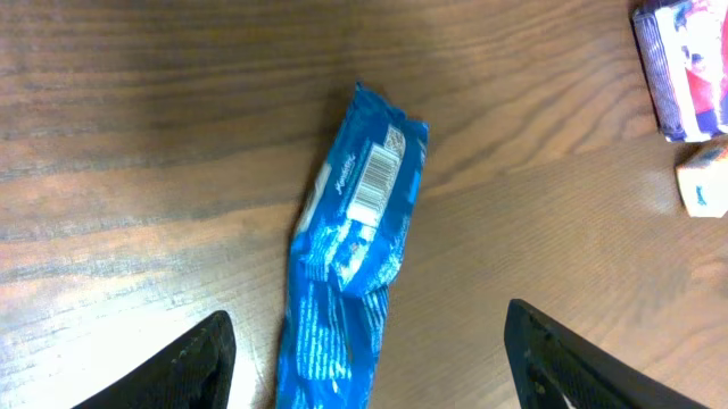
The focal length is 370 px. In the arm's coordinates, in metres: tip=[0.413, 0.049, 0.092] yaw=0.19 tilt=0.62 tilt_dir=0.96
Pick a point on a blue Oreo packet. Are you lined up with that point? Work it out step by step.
Blue Oreo packet: at (347, 245)
Going straight down, the gripper lands at: (268, 269)
Error right in the picture ~ 0.028 m
Error up in the picture ~ 0.015 m
Picture right, in the arm's axes = (cos(yaw), sin(yaw)) = (cos(0.19), sin(0.19)) = (0.982, 0.189)
Picture up, in the arm's axes = (-sin(yaw), cos(yaw)) = (-0.189, 0.982)
Move = error right * picture right + error up * picture up = 0.028 * (0.982, 0.189) + 0.015 * (-0.189, 0.982) = (0.025, 0.020) m
Target = tip + move = (0.413, 0.049) + (0.025, 0.020) = (0.438, 0.069) m
Distance to move = sqrt(0.025**2 + 0.020**2) = 0.032 m
Lined up (within 0.02 m)? 0.032 >= 0.02, so no
